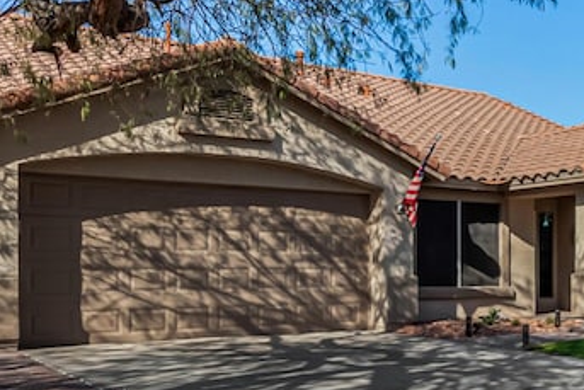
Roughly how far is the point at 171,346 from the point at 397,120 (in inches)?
355

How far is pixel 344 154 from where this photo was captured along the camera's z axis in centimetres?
1500

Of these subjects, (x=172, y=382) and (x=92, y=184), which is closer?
(x=172, y=382)

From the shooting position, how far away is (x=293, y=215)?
1476cm

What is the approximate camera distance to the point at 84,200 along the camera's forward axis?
507 inches

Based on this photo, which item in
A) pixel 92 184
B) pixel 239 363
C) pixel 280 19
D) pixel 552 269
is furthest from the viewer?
pixel 552 269

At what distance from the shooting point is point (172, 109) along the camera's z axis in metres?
13.3

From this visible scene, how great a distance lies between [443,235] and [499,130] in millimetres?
5416

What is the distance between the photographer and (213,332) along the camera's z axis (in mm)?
13798

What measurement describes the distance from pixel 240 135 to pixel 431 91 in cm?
1056

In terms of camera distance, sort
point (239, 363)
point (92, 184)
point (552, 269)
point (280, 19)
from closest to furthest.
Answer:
point (280, 19)
point (239, 363)
point (92, 184)
point (552, 269)

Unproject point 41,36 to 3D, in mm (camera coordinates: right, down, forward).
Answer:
(-2432, -1537, 7638)

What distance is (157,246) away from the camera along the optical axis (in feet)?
43.8

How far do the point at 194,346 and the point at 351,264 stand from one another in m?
4.08

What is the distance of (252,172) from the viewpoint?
14258 millimetres

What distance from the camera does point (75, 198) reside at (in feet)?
42.0

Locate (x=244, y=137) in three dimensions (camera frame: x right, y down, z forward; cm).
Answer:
(-85, -103, 1383)

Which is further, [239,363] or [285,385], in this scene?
[239,363]

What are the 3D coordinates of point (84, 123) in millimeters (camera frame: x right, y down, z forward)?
(-3321, -1140, 12501)

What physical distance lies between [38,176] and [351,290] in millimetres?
6386

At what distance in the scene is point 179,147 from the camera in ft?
43.7

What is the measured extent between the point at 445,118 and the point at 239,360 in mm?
11419

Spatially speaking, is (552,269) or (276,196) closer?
(276,196)
